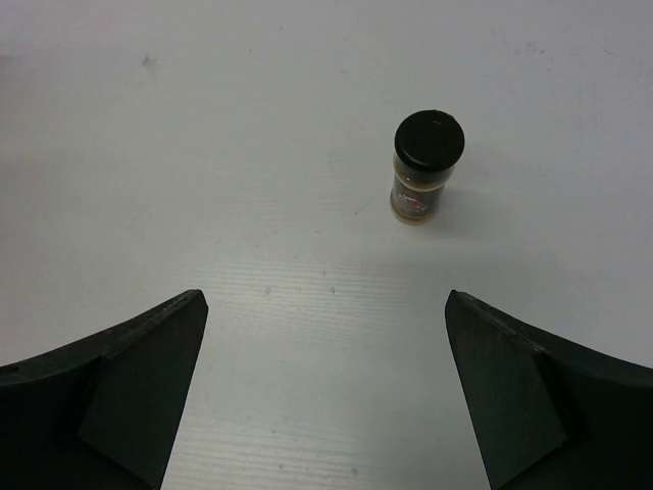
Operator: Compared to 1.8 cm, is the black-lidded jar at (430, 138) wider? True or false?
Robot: True.
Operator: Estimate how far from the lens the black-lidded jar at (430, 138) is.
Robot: From the viewpoint of this photo, the black-lidded jar at (430, 138) is 9.2 in away.
